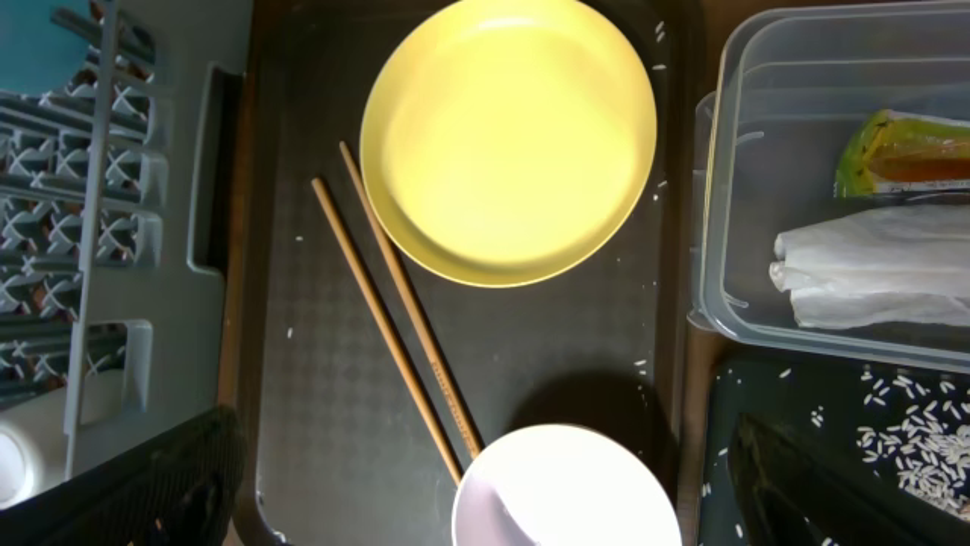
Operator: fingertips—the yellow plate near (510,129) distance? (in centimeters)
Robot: I'd put it at 25.7 centimeters.
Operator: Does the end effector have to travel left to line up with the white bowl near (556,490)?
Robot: no
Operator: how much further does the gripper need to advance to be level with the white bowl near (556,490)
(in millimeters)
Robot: 145 millimeters ahead.
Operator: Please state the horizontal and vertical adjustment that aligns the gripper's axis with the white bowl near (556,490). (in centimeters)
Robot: Go 4.6 centimeters to the right and 17.5 centimeters down.
